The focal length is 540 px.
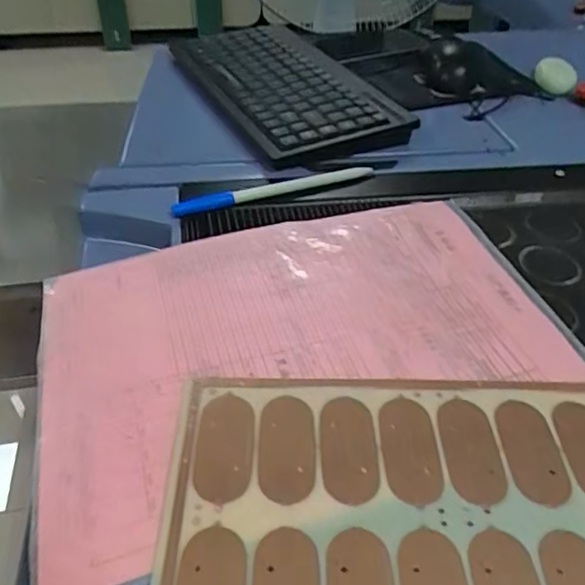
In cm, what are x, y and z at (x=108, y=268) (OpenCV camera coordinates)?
(-12.4, -1.6, 36.5)

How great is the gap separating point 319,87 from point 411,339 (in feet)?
1.041

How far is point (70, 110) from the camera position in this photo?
1215 millimetres

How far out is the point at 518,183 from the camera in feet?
1.523

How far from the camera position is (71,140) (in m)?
1.214

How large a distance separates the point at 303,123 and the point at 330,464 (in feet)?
1.023

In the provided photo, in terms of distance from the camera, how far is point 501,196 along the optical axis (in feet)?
1.472

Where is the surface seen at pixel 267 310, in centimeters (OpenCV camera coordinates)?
(-1.5, 1.1, 33.1)

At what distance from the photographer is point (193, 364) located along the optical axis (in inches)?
11.71

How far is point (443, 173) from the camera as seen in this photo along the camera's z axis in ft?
1.564

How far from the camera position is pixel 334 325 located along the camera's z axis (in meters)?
0.324

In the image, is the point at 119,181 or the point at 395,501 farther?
the point at 119,181

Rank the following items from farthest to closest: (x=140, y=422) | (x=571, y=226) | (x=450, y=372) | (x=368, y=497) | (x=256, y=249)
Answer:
(x=571, y=226)
(x=256, y=249)
(x=450, y=372)
(x=140, y=422)
(x=368, y=497)

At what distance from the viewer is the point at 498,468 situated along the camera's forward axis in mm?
257

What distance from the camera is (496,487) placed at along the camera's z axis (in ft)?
0.825

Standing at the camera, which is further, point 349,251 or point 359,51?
point 359,51

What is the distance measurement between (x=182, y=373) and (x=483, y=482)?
0.161m

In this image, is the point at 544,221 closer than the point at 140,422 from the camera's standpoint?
No

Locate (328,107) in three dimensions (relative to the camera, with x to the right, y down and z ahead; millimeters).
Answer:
(33, -169, 494)

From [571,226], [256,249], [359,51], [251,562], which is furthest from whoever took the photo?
[359,51]

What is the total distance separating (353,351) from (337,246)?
0.092m

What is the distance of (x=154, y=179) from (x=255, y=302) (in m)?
0.164

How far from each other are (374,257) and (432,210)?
0.084 metres
